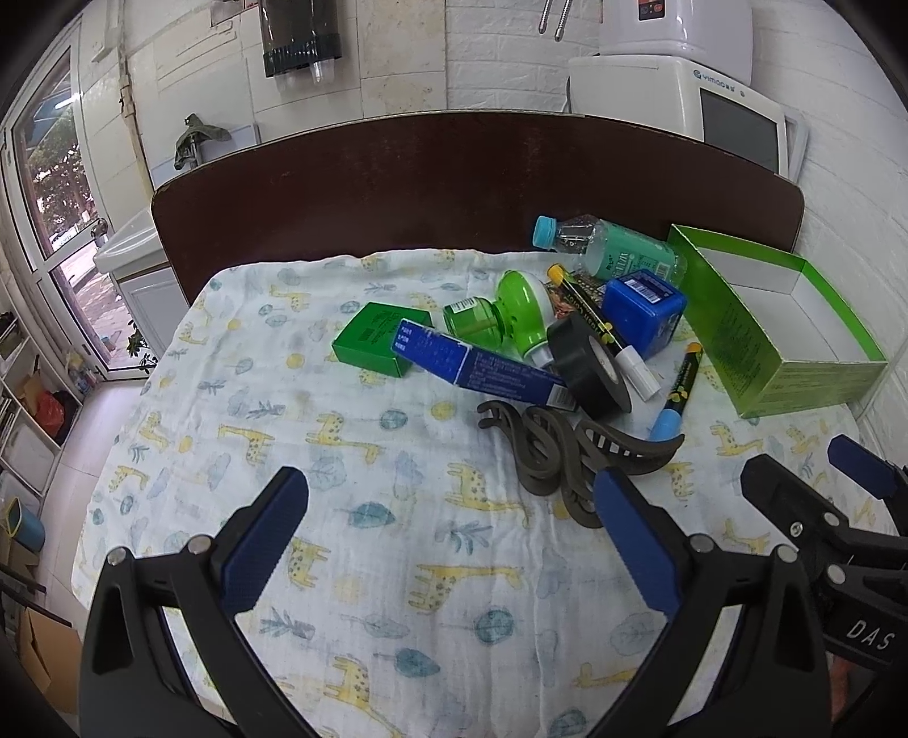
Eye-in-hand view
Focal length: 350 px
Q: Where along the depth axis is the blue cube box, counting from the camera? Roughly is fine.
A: approx. 220 millimetres
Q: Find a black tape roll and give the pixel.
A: [591, 370]
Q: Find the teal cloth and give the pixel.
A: no teal cloth visible
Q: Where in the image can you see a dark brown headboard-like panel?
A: [476, 182]
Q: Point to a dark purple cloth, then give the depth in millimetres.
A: dark purple cloth not visible
